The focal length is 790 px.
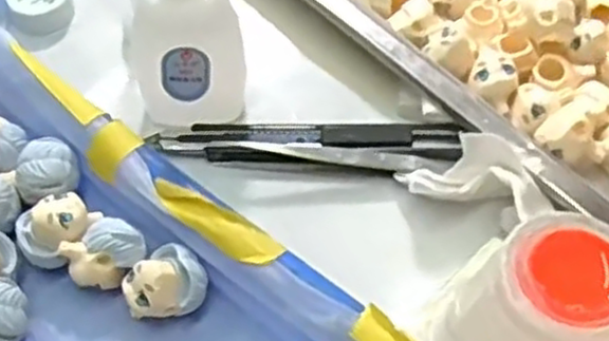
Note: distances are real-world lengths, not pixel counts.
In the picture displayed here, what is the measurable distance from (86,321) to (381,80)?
0.159 meters

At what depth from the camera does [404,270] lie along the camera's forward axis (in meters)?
0.297

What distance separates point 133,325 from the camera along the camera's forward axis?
0.274 meters

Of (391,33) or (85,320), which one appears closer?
(85,320)

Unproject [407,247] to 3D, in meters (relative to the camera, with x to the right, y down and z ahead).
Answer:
(0.039, 0.029, 0.304)

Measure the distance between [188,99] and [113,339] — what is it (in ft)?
0.330

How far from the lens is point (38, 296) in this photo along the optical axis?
0.279 meters

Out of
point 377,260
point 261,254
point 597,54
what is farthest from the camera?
point 597,54

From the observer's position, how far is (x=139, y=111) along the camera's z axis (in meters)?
0.331

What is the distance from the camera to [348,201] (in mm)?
314

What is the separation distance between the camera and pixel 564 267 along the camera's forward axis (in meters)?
0.219

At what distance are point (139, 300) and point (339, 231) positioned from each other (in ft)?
0.281

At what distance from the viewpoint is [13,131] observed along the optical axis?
0.990 feet

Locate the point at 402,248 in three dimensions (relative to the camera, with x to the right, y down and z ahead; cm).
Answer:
(3.7, 3.0, 30.4)

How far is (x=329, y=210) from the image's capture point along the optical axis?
0.313 metres

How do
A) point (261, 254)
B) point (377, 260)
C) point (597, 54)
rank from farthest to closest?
point (597, 54), point (377, 260), point (261, 254)

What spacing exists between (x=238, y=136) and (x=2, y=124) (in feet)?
0.304

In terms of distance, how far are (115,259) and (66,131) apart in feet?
0.193

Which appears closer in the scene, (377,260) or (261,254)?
(261,254)

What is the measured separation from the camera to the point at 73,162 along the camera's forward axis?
11.68 inches

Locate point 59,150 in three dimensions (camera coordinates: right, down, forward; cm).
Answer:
(-9.2, -0.8, 29.1)

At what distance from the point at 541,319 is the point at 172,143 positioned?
0.163 m

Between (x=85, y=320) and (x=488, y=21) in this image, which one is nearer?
(x=85, y=320)
